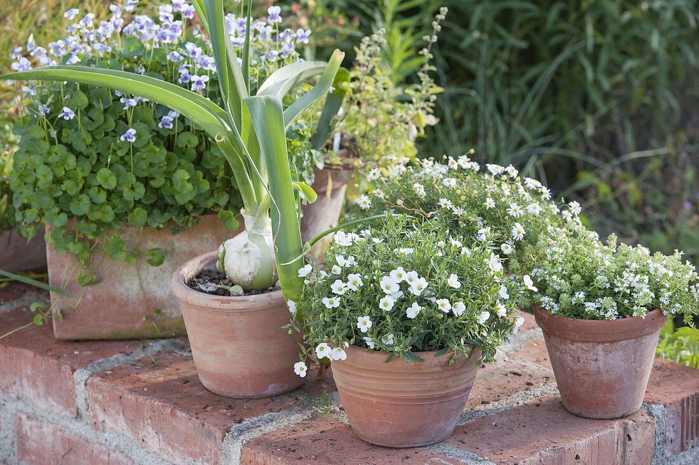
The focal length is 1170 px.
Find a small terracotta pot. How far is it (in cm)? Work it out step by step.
Pixel: (404, 396)
Edges: (340, 394), (467, 396)
Apparent span = √((467 - 340)² + (396 - 394)²) = 127 px
Physical span ≈ 12.2 cm
Distance = focal length · physical span / apparent span = 1170 · 12.2 / 127 = 112.4 cm
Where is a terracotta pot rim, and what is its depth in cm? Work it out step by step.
Pixel: (599, 326)
Edges: (539, 326), (661, 326)
Apparent span = 661 - 539 = 122 px
Physical span ≈ 12.2 cm
Distance = focal length · physical span / apparent span = 1170 · 12.2 / 122 = 117.0 cm
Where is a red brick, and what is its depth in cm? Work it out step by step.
Pixel: (58, 445)
Edges: (14, 436), (133, 462)
Apparent span = √((133 - 14)² + (462 - 436)²) = 122 px
Physical span ≈ 14.3 cm
Distance = focal length · physical span / apparent span = 1170 · 14.3 / 122 = 137.1 cm
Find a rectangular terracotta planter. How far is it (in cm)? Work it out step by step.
Pixel: (130, 286)
Edges: (53, 325), (237, 231)
Apparent span = √((237 - 53)² + (325 - 231)²) = 207 px
Physical span ≈ 24.7 cm
Distance = focal length · physical span / apparent span = 1170 · 24.7 / 207 = 139.6 cm
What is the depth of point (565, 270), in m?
1.193
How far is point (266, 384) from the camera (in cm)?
124.8
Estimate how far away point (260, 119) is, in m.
1.126
